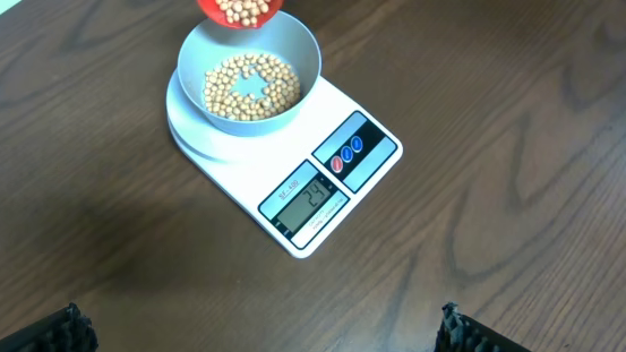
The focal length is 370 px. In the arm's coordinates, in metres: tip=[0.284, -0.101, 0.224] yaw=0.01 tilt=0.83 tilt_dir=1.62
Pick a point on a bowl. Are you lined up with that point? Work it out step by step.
Bowl: at (292, 46)
Spot straight below the gripper: (274, 342)
Error right in the image ≈ 0.017 m
Error up in the image ≈ 0.257 m
Image right, in the arm's axes = (cos(yaw), sin(yaw)) = (cos(0.01), sin(0.01)) = (1.000, 0.010)
Image up, in the arm's axes = (-sin(yaw), cos(yaw)) = (-0.010, 1.000)
Move = error right · image right + error up · image up = 0.017 · (1.000, 0.010) + 0.257 · (-0.010, 1.000) = (0.014, 0.257) m
Goal = tip + move = (0.284, -0.101) + (0.014, 0.257) = (0.298, 0.156) m
Distance to move = √(0.014² + 0.257²) = 0.257 m
Lined up (within 0.02 m)? 0.257 ≥ 0.02, so no
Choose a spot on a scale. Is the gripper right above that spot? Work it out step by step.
Scale: at (332, 187)
Spot straight below the gripper: (274, 342)
Error right in the image ≈ 0.053 m
Error up in the image ≈ 0.134 m
Image right, in the arm's axes = (cos(yaw), sin(yaw)) = (cos(0.01), sin(0.01)) = (1.000, 0.010)
Image up, in the arm's axes = (-sin(yaw), cos(yaw)) = (-0.010, 1.000)
Move = error right · image right + error up · image up = 0.053 · (1.000, 0.010) + 0.134 · (-0.010, 1.000) = (0.052, 0.135) m
Goal = tip + move = (0.284, -0.101) + (0.052, 0.135) = (0.336, 0.034) m
Distance to move = √(0.052² + 0.135²) = 0.145 m
Lined up (within 0.02 m)? 0.145 ≥ 0.02, so no
